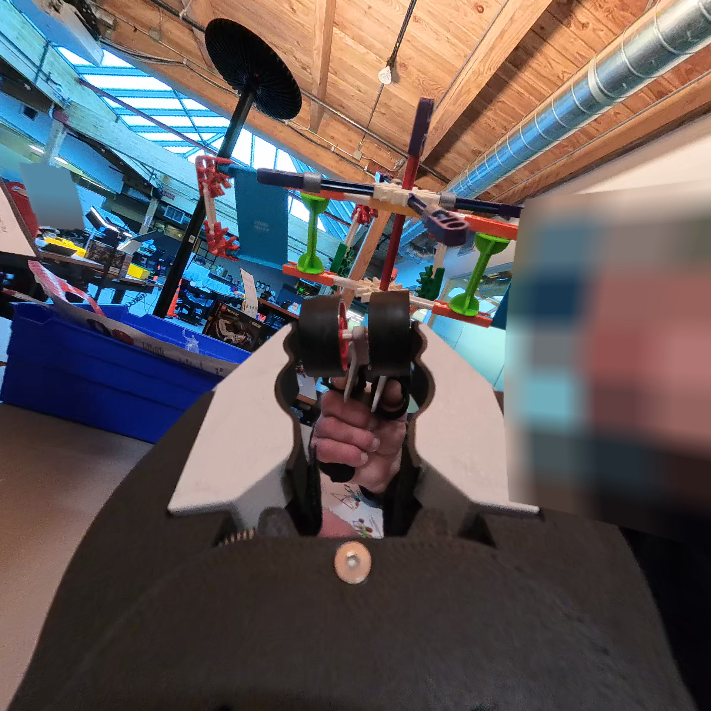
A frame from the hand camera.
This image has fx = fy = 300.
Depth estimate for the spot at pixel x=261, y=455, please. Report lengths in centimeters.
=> 7.2
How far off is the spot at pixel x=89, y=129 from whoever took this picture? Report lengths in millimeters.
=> 4966
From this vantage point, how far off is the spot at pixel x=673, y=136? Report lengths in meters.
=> 2.023
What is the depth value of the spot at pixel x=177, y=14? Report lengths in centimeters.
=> 286.2
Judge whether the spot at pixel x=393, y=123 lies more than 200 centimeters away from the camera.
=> Yes
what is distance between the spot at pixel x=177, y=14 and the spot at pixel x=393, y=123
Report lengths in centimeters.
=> 229.9
